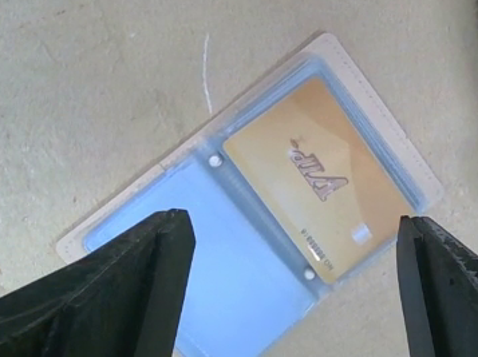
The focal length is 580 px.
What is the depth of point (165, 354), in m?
0.125
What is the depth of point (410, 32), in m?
0.298
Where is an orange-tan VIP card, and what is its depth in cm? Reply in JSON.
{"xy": [304, 159], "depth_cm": 27.1}
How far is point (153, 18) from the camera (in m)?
0.262
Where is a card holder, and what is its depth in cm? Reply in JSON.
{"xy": [292, 210], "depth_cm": 27.1}
